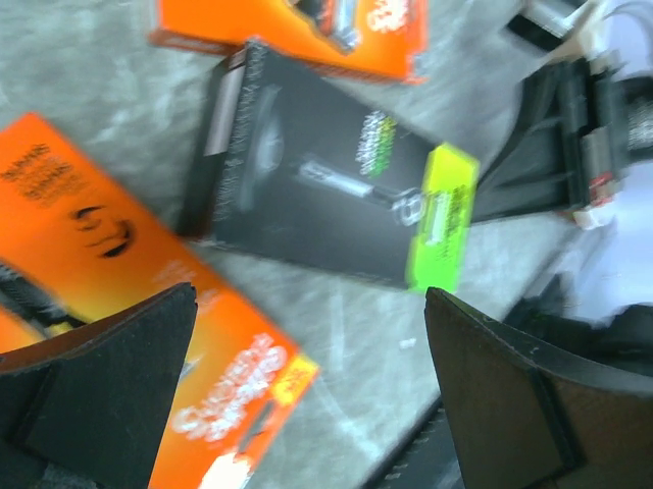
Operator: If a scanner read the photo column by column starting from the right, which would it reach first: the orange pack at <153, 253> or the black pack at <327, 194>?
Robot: The black pack
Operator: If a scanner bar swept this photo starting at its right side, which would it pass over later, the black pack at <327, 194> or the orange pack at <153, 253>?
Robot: The orange pack
